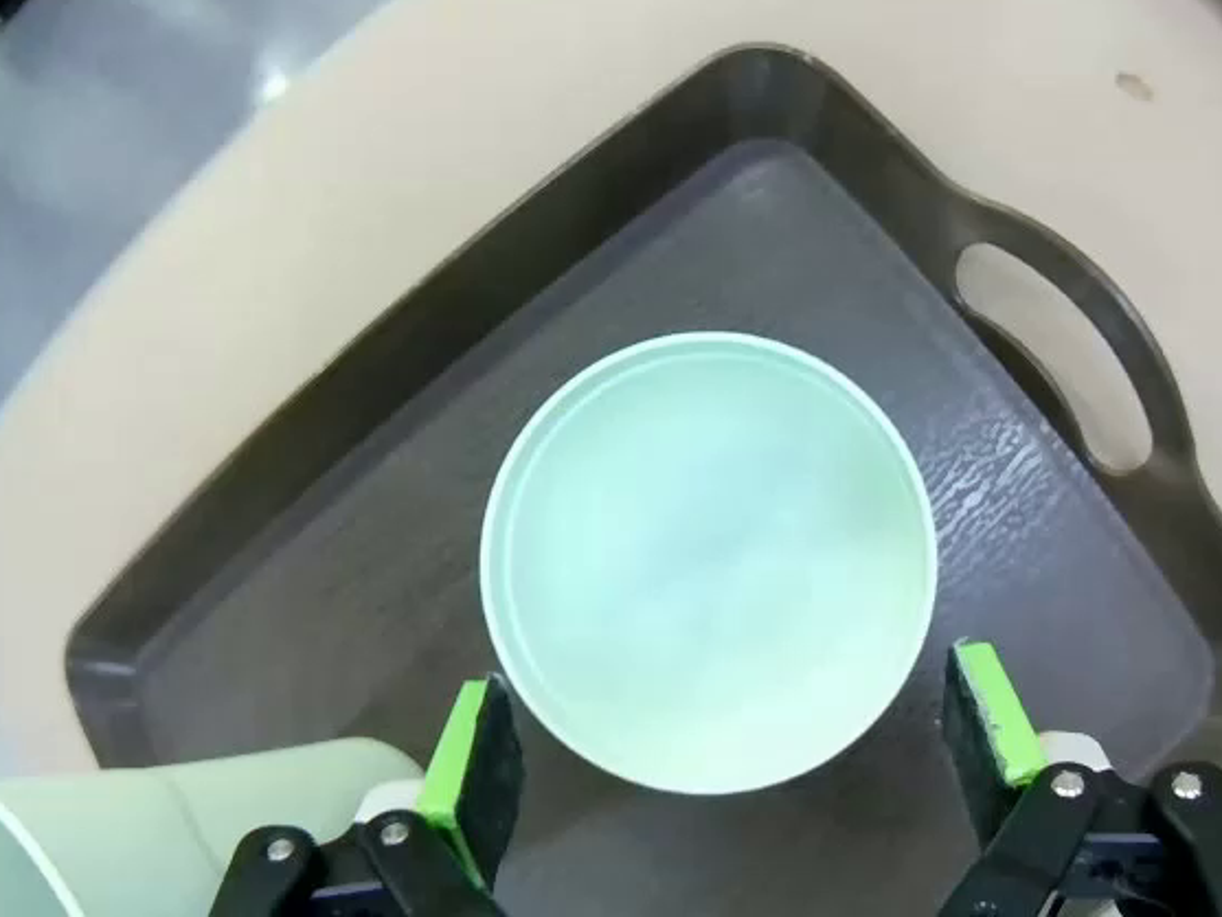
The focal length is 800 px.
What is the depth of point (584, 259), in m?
0.268
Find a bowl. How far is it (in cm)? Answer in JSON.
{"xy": [709, 553], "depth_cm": 23.2}
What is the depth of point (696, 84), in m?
0.247
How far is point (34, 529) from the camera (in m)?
0.307
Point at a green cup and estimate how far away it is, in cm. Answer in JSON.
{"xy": [148, 817], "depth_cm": 12.7}
